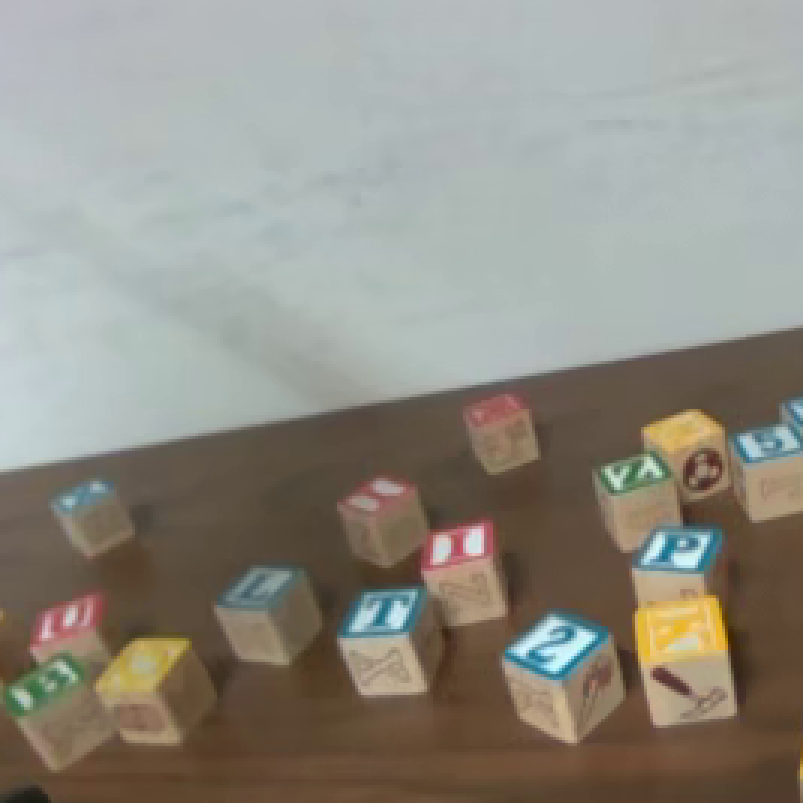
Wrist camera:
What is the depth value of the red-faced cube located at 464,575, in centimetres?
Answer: Depth: 40.1cm.
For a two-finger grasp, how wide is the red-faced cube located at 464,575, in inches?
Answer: About 1.2in, judging by the image.
